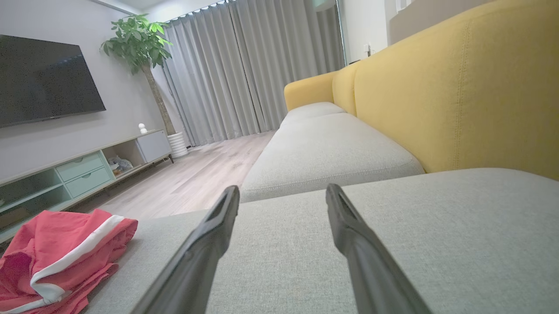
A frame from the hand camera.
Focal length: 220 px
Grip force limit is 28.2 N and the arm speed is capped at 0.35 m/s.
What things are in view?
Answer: There is a yellow and grey sofa, a red and white cloth, a TV, a low cabinet, a potted plant, grey curtains and two gripper fingers.
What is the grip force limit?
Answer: The grip force limit is 28.2 N.
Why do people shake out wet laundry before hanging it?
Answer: Shaking it out loosens wrinkles and helps it dry more evenly.
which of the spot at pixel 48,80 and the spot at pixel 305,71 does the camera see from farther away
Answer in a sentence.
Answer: The spot at pixel 305,71, it's more distant.
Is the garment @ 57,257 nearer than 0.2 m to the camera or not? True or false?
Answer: False.
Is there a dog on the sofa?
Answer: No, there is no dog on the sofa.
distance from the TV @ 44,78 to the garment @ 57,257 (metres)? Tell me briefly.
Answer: Straight line: 2.6 m.
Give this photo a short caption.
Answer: Gripper over a living room sofa
